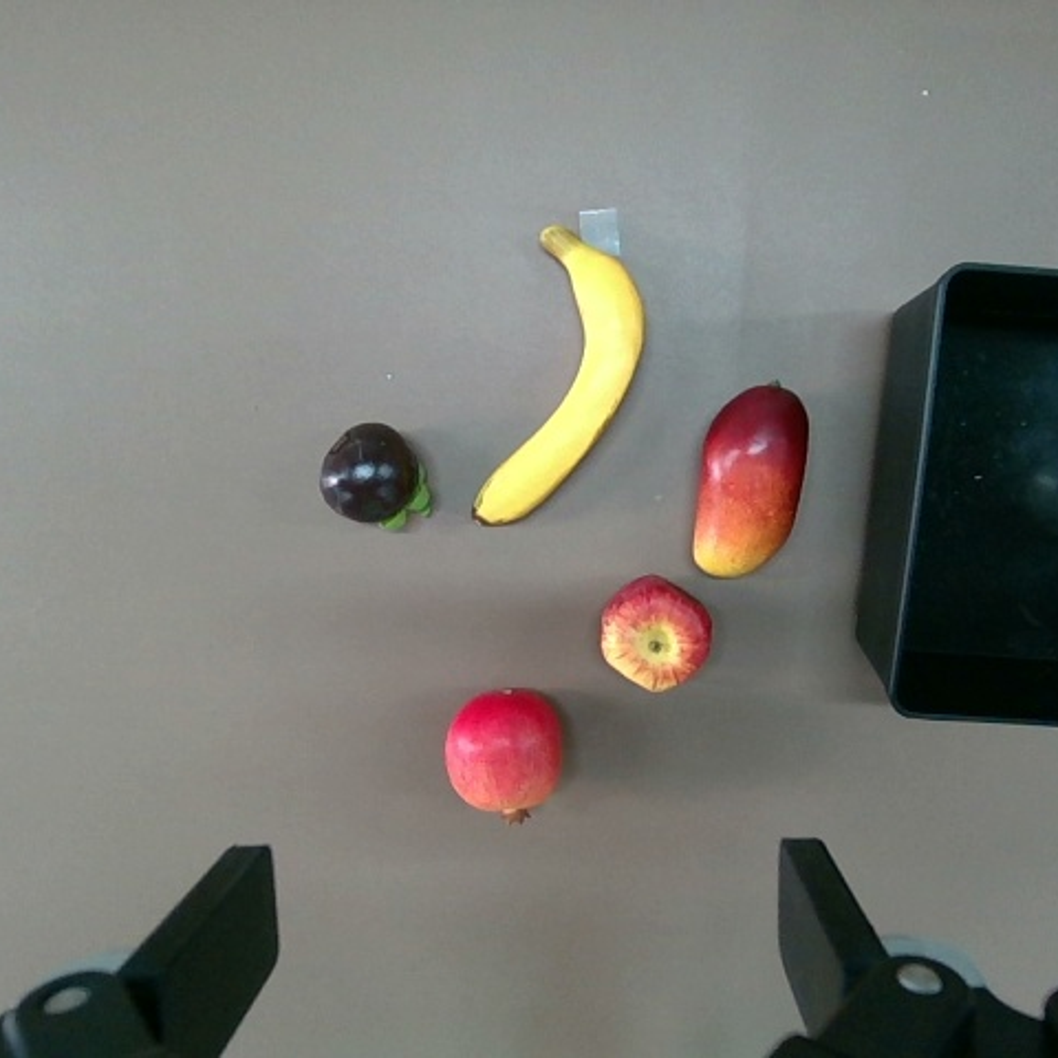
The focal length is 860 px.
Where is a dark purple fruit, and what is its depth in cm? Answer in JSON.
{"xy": [371, 472], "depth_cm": 51.9}
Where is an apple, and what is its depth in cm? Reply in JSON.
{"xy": [655, 629], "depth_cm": 51.9}
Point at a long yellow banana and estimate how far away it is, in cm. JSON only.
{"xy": [532, 472], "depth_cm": 53.0}
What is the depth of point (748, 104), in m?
0.522
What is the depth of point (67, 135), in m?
0.541
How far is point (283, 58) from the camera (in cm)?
52.8
